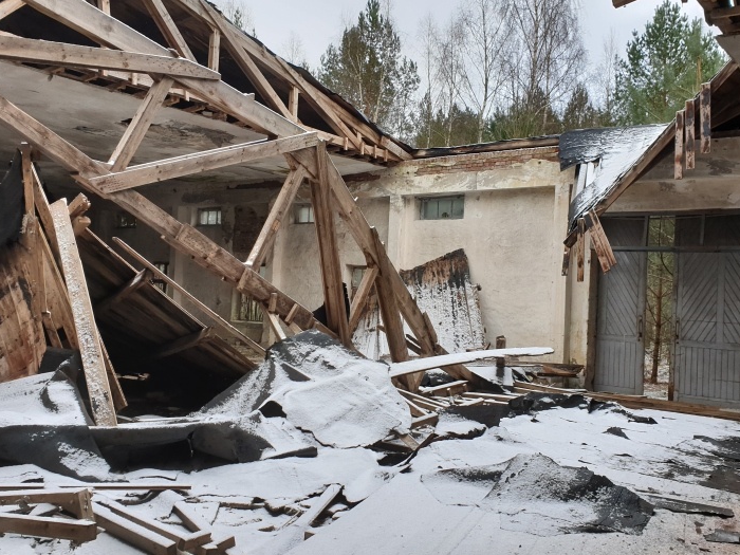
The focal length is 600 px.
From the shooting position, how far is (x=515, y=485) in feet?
11.3

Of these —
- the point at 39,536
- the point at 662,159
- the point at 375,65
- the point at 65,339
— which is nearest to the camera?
the point at 39,536

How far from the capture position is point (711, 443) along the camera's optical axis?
529 cm

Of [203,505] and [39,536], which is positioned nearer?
[39,536]

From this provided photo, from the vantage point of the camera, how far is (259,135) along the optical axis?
10.1m

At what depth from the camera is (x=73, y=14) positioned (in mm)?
4659

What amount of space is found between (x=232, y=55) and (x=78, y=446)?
637 cm

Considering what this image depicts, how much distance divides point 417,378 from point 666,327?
968cm

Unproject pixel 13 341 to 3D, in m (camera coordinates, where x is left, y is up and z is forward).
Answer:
(2.72, -0.49, 4.57)

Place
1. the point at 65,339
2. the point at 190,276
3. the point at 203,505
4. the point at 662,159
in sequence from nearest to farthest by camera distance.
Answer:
the point at 203,505, the point at 65,339, the point at 662,159, the point at 190,276

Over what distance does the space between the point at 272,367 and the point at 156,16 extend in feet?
15.2

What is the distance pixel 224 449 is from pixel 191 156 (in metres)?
2.46

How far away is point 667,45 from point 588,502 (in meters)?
18.1

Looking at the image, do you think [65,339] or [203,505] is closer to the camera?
[203,505]

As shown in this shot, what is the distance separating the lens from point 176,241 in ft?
16.2

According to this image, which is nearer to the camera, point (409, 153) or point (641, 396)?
point (641, 396)

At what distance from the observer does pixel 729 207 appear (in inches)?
333

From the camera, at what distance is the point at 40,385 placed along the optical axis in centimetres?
405

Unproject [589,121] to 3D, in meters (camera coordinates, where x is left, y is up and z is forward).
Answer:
(-6.61, 4.72, 18.04)

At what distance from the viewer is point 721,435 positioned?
5.73 metres

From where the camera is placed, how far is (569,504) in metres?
3.24

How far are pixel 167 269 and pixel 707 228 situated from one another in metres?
11.7

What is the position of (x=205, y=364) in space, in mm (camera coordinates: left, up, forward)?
(1681, -884, 6132)
